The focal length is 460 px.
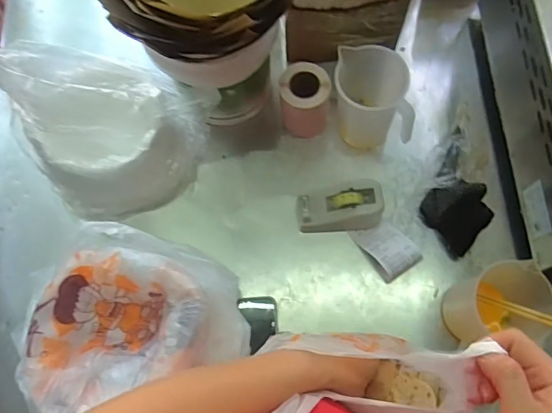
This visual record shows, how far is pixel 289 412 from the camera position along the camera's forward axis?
364 millimetres

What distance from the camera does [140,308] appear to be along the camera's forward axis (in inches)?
22.60

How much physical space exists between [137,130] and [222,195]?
15.0 cm

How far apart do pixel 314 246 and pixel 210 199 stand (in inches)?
6.41

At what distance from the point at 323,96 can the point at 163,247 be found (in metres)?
0.283

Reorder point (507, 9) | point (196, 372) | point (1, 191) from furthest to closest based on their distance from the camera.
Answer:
point (1, 191)
point (507, 9)
point (196, 372)

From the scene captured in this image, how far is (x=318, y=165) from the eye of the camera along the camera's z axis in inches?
26.77

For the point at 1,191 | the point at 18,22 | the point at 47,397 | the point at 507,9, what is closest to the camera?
the point at 47,397

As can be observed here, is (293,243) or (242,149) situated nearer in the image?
(293,243)

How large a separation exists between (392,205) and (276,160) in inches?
7.14

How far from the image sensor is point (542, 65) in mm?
528

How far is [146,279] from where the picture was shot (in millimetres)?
522

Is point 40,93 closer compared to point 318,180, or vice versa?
point 40,93

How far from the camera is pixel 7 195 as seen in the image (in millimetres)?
699

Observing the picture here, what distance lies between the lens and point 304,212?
2.028 ft

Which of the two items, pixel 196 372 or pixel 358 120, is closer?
pixel 196 372

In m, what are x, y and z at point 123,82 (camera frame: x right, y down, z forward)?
(-0.187, -0.151, 0.592)

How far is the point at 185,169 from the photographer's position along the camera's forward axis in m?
0.669

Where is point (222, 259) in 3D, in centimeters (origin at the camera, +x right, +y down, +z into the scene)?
(-7.3, 7.4, 63.9)

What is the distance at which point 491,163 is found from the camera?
27.32 inches

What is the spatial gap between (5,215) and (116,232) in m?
0.258

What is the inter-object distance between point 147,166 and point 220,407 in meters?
0.379

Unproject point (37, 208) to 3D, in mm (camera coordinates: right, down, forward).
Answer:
(-353, 4, 717)
